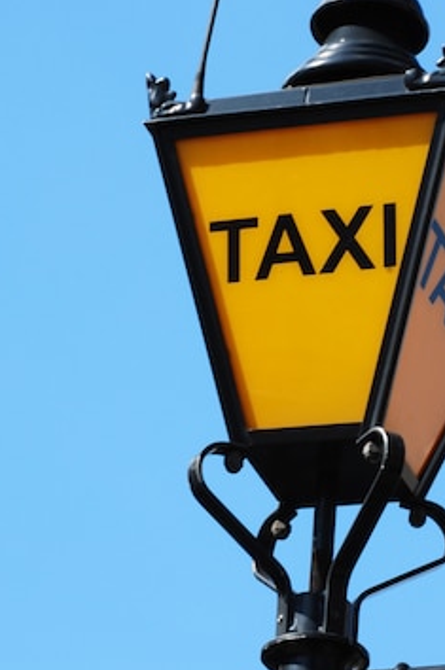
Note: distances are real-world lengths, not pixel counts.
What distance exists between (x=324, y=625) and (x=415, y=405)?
0.42 metres

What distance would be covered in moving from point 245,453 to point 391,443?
0.37 meters

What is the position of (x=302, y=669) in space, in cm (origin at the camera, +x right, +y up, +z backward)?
(11, -45, -569)

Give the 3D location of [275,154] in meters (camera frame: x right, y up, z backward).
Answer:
(0.08, 0.27, -6.27)

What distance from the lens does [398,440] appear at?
5.74 meters

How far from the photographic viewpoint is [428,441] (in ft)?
19.9

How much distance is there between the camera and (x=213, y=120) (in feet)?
20.8

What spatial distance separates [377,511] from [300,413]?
270mm

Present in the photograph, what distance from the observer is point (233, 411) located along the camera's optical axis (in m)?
6.10

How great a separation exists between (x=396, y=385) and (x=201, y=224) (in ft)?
1.74

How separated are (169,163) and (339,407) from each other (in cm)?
65

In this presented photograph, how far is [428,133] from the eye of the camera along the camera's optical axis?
20.0 feet

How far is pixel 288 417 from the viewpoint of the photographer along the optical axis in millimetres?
5983

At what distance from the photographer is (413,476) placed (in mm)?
5960

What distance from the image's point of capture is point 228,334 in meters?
6.12

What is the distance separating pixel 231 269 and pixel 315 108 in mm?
284

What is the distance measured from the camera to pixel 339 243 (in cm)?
605

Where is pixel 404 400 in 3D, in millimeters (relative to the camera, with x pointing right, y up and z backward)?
(258, -93, -5939)
